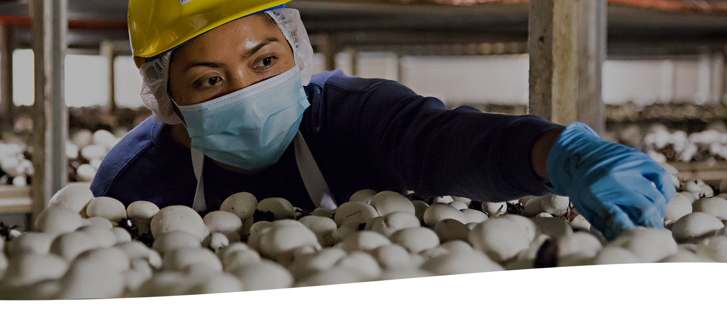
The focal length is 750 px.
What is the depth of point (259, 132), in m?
0.870
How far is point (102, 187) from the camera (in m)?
0.996
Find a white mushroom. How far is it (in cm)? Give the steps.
Pixel: (408, 287)
Edge pixels: (364, 287), (454, 290)
Size in the image = sqrt((454 - 364)**2 + (290 - 287)**2) = 90 px
Real size ~ 6.3 cm
Depth = focal length * real size / size in the image = 750 * 6.3 / 90 = 52.5 cm
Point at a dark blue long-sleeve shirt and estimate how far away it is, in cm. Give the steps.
Pixel: (345, 150)
Edge pixels: (98, 172), (556, 125)
Size in the image = sqrt((556 - 98)**2 + (172 - 125)**2) = 460 px
Real size ~ 55.9 cm
Depth = focal length * real size / size in the image = 750 * 55.9 / 460 = 91.1 cm
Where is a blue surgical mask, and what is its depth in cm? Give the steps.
Pixel: (249, 122)
Edge pixels: (192, 144), (307, 100)
Size in the image = sqrt((307 - 192)**2 + (144 - 100)**2) = 123 px
Real size ~ 14.3 cm
Depth = focal length * real size / size in the image = 750 * 14.3 / 123 = 87.2 cm
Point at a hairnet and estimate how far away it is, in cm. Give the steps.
Pixel: (162, 66)
Edge pixels: (142, 95), (307, 34)
Size in the image = sqrt((307 - 142)**2 + (95 - 34)**2) = 176 px
Real size ~ 21.2 cm
Depth = focal length * real size / size in the image = 750 * 21.2 / 176 = 90.3 cm
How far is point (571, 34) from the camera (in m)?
0.977
